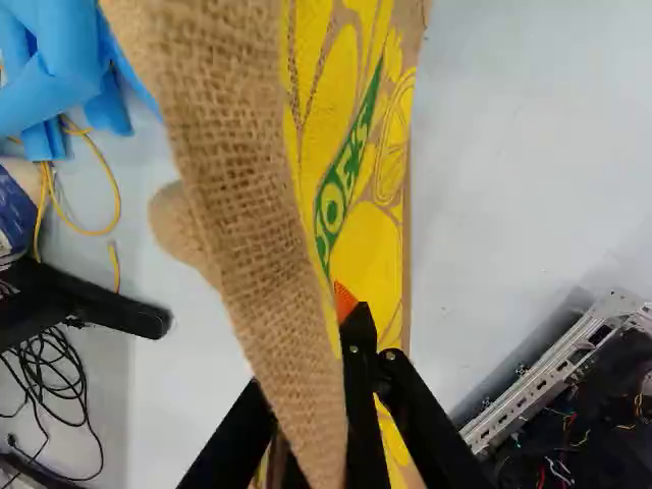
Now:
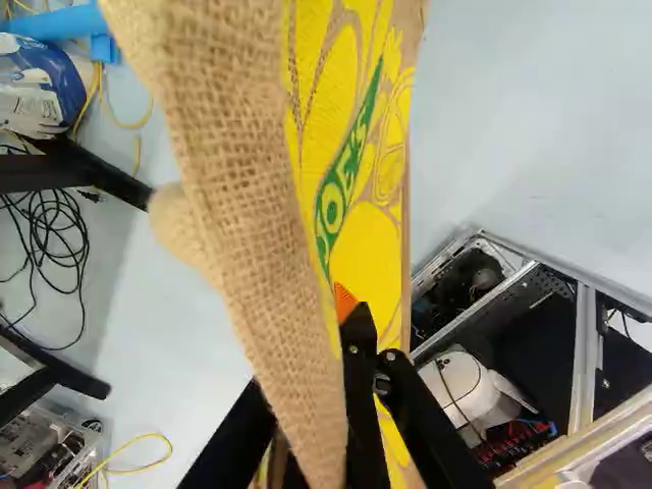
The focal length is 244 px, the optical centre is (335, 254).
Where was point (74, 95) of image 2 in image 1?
[18, 211]
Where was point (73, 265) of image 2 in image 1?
[75, 396]
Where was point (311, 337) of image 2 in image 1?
moved
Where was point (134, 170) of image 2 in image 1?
[116, 284]
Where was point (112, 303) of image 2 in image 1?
[127, 433]
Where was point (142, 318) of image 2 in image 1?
[163, 447]
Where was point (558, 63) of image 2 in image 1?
out of view
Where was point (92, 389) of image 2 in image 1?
out of view
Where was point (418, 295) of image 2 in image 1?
[541, 405]
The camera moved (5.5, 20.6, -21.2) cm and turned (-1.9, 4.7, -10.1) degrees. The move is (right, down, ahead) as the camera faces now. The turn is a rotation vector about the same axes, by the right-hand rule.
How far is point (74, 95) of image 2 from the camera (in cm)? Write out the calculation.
Match in image 1: (18, 211)
Lens distortion: too large to triangulate
Depth by eye ≈ 59.5 cm
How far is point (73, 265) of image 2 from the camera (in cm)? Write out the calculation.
Match in image 1: (75, 396)
Lens distortion: too large to triangulate
Depth by eye ≈ 81.9 cm
